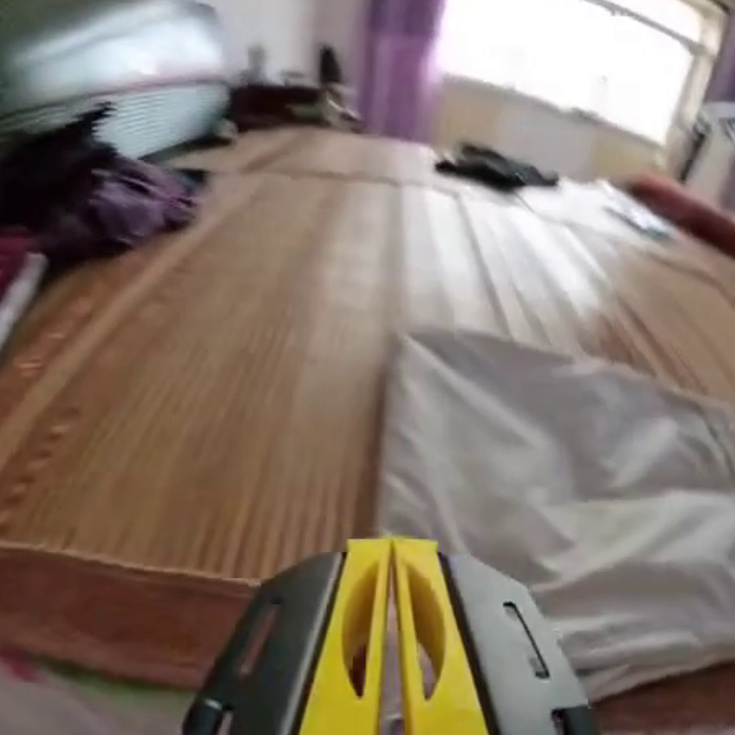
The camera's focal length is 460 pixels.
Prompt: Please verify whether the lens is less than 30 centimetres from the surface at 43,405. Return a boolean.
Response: false

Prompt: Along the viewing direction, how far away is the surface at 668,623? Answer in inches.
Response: 11.4 inches

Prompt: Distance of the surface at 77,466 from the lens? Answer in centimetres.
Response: 38.0 centimetres

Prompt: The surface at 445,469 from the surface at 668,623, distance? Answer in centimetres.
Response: 23.7 centimetres

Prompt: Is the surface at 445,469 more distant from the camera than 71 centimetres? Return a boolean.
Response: false

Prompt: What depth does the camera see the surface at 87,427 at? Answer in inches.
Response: 16.7 inches

